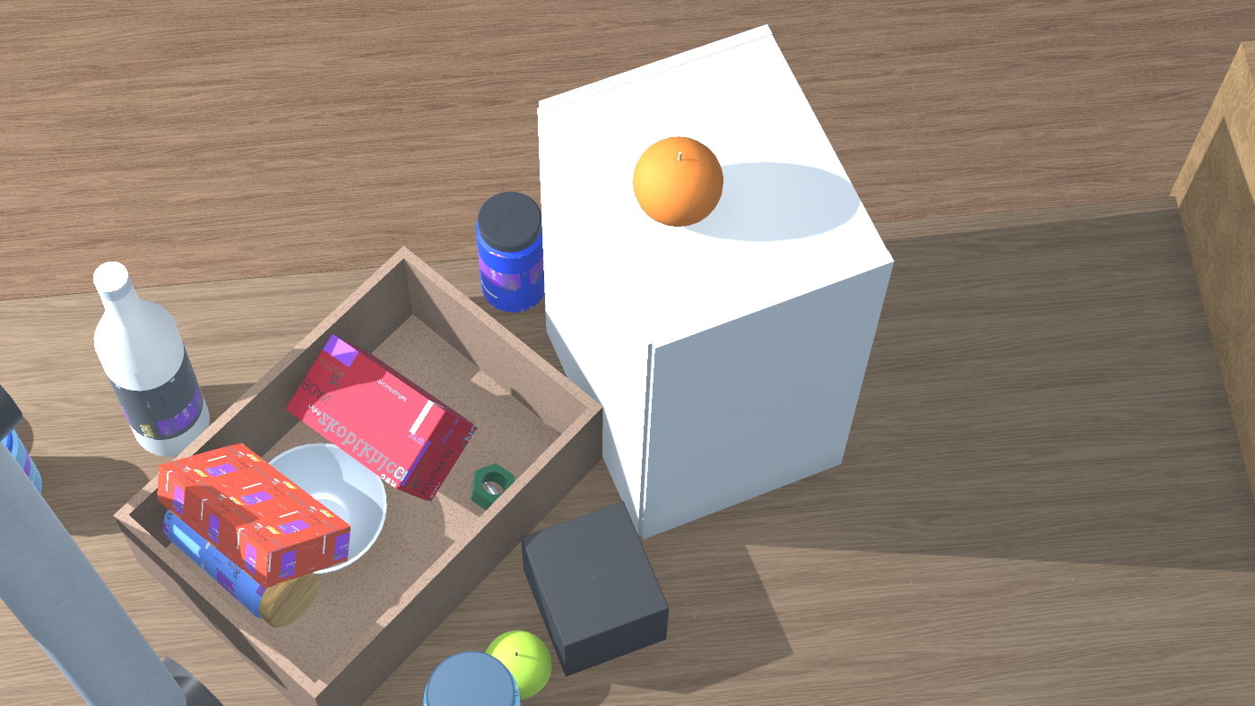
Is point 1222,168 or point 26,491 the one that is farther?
point 1222,168

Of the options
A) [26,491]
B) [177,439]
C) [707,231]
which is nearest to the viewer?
[26,491]

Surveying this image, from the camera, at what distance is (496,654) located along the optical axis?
1968 mm

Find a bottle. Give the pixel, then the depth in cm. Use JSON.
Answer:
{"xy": [147, 365], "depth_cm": 194.2}

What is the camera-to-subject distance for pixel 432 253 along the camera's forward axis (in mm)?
3168

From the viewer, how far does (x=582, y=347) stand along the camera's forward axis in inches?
79.11

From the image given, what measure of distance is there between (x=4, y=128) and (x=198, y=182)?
317mm

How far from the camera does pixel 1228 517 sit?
6.886ft

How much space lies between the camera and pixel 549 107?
1810 millimetres

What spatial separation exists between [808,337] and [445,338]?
48.5cm

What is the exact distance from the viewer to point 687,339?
5.637ft

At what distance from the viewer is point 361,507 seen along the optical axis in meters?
2.08

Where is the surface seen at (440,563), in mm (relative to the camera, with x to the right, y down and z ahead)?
(-169, 190, 1937)

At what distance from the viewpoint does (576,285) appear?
1.92 meters

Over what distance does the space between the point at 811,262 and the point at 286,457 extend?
0.60 m

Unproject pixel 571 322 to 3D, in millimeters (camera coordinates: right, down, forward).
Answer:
(-53, -28, 2020)

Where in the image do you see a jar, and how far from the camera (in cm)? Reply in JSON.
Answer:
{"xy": [511, 252], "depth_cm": 207.5}

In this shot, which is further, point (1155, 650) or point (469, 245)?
point (469, 245)

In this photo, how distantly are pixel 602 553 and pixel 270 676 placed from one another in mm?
328
